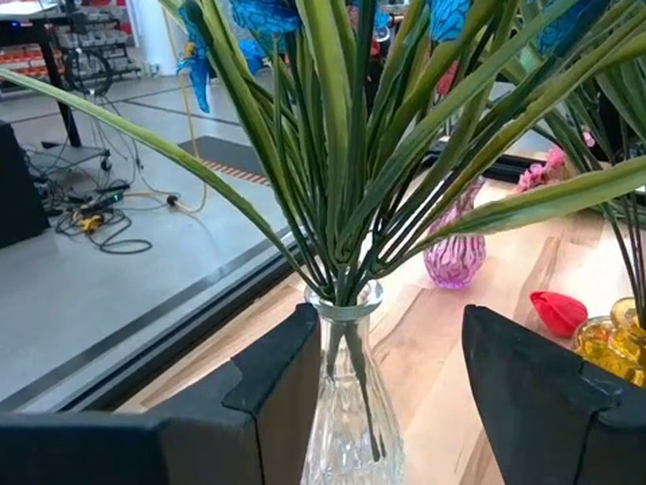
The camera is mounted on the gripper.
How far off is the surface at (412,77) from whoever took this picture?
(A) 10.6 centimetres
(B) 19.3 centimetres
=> (A)
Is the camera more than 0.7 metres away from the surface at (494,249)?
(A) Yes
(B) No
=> (B)
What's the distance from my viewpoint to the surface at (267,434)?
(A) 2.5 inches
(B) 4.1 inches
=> (A)
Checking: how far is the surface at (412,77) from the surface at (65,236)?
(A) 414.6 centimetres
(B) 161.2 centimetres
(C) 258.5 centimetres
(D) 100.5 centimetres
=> (C)
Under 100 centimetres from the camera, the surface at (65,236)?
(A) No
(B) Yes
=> (A)
